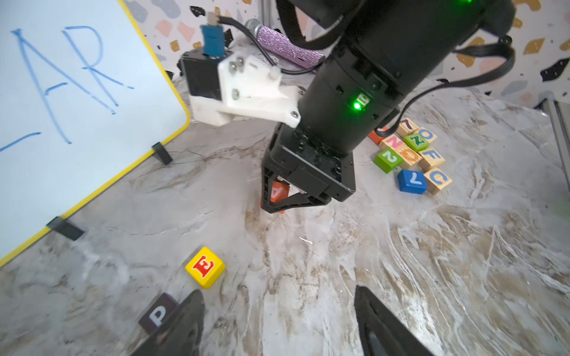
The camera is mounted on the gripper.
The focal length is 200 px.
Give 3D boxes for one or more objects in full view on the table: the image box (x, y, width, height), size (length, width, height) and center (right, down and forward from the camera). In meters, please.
1. blue letter block: [398, 170, 29, 25]; [0.033, 0.027, 0.016]; [0.186, 0.008, 0.297] m

